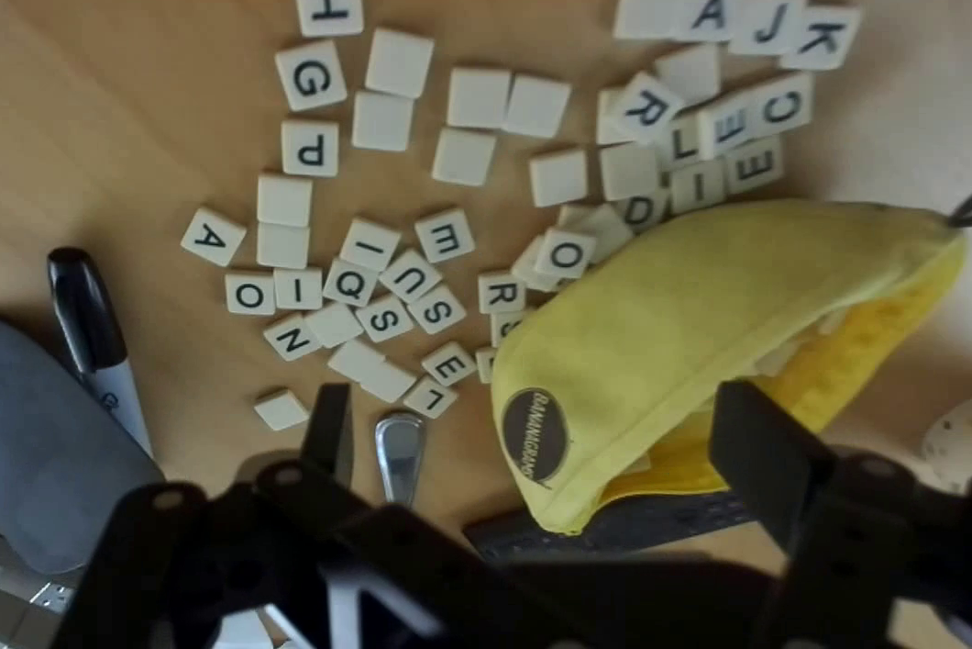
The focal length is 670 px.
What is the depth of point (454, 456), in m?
0.330
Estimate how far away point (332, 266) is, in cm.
25.5
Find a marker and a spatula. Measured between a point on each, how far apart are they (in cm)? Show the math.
Marker: at (97, 344), depth ≈ 26.1 cm
Spatula: at (24, 428), depth ≈ 27.2 cm
Difference in the image plane ≈ 4.9 cm
Depth difference = 27.2 - 26.1 = 1.1 cm
Straight-line distance = √(difference in the image plane² + depth difference²) = √(4.9² + 1.1²) = 5.0 cm
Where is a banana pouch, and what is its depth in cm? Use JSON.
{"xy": [635, 327], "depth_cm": 24.1}
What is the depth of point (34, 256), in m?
0.255
